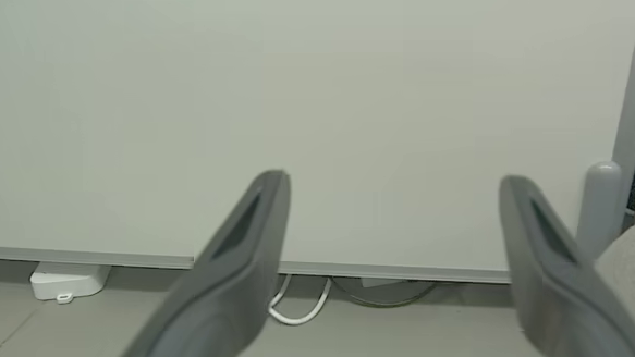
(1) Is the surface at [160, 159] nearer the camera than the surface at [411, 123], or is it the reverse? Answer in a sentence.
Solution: Between the surface at [160, 159] and the surface at [411, 123], the lens is nearest to the surface at [411, 123].
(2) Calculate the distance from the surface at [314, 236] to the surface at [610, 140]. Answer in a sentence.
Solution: The surface at [610, 140] lies at a distance from the surface at [314, 236] of about 0.378 meters.
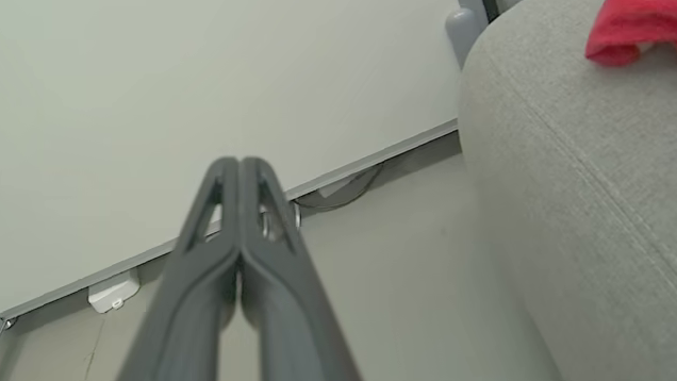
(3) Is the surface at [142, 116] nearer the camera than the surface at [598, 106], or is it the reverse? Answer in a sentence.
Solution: Between the surface at [142, 116] and the surface at [598, 106], the lens is nearest to the surface at [598, 106].
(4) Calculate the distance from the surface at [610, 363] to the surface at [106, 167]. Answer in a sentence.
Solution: The surface at [106, 167] lies at a distance from the surface at [610, 363] of about 0.699 meters.
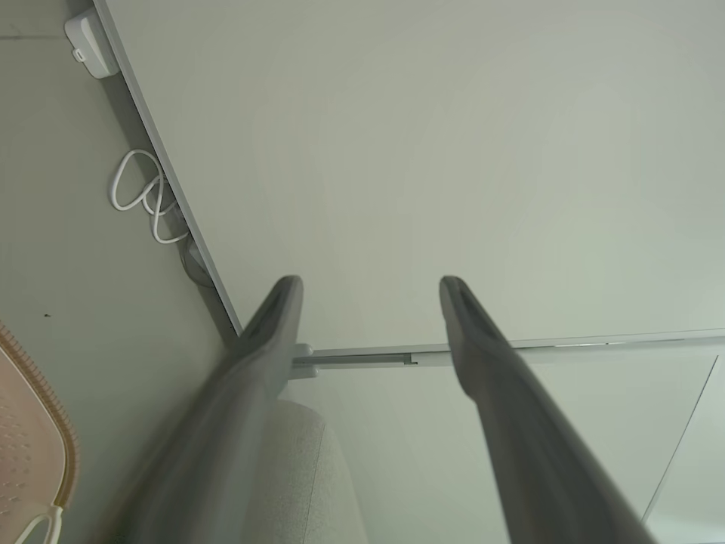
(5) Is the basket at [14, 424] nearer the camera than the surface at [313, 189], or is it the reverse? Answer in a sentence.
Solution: Between the basket at [14, 424] and the surface at [313, 189], the lens is nearest to the basket at [14, 424].
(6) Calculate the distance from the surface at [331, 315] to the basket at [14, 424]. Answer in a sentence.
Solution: The basket at [14, 424] lies at a distance from the surface at [331, 315] of about 0.584 meters.
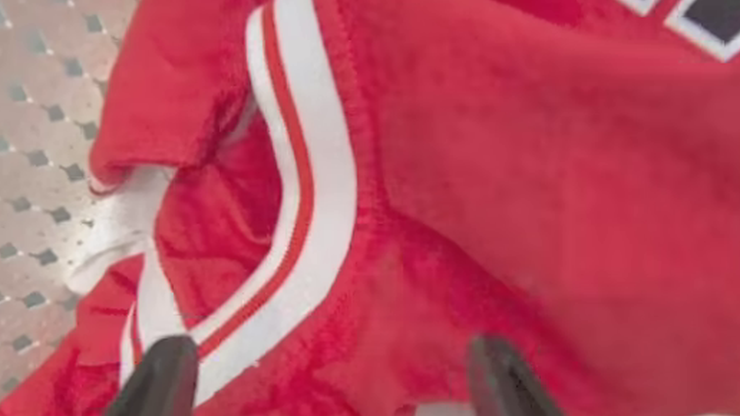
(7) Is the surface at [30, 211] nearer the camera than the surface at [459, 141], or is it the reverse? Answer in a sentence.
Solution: Between the surface at [30, 211] and the surface at [459, 141], the lens is nearest to the surface at [459, 141].
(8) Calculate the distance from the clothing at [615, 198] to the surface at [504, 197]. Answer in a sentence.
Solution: The surface at [504, 197] lies at a distance from the clothing at [615, 198] of about 0.019 meters.
